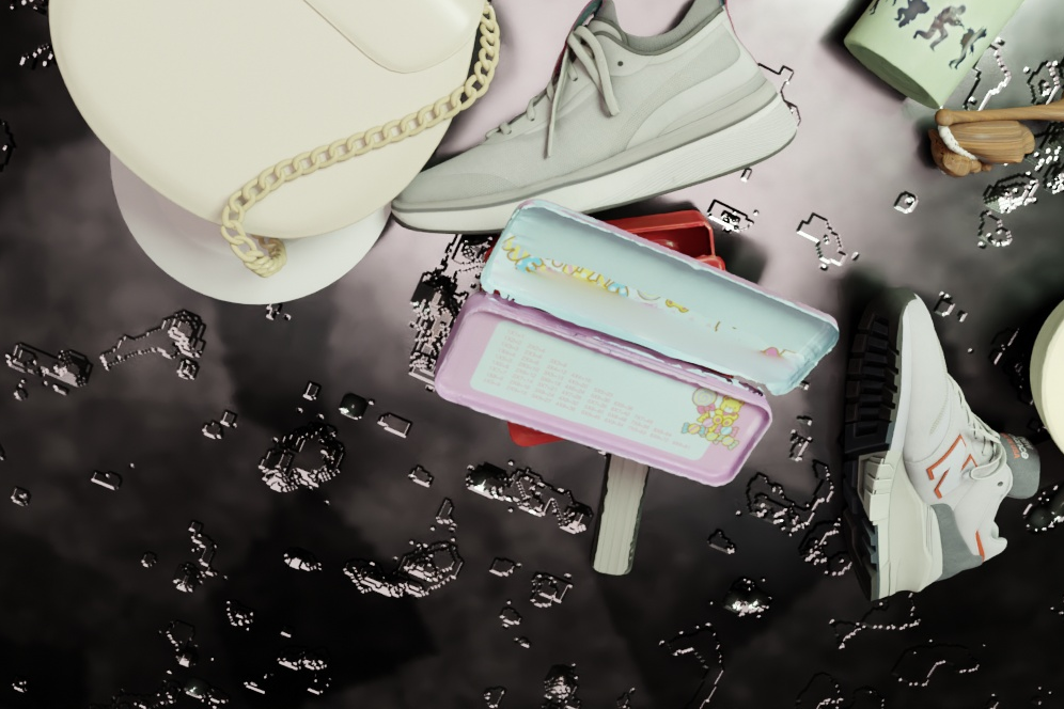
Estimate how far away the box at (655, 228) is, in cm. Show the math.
Edge pixels: (708, 220), (508, 427)
Real size parallel to the image plane ≈ 19.4 cm
Apparent size = √((708 - 508)² + (427 - 220)²) = 288 px
Focal length ≈ 980 px
Depth = focal length × real size / apparent size = 980 × 19.4 / 288 = 66.0 cm
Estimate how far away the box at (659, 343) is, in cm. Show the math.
Edge pixels: (486, 259), (800, 384)
Real size parallel to the image plane ≈ 20.4 cm
Apparent size = √((800 - 486)² + (384 - 259)²) = 338 px
Depth = focal length × real size / apparent size = 980 × 20.4 / 338 = 59.1 cm
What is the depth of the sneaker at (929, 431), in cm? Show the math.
Edge pixels: (900, 288), (900, 592)
Real size parallel to the image plane ≈ 21.5 cm
Apparent size = 592 - 288 = 304 px
Depth = focal length × real size / apparent size = 980 × 21.5 / 304 = 69.3 cm
